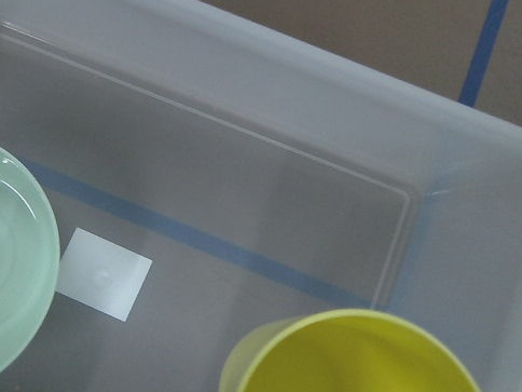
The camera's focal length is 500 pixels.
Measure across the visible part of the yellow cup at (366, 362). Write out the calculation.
True size ≈ 8.0 cm
Endpoints: (227, 362), (459, 362)
Apparent size = 459 - 227 = 232 px
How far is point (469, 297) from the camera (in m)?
0.217
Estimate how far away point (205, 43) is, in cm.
21.1
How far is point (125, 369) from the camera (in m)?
0.262
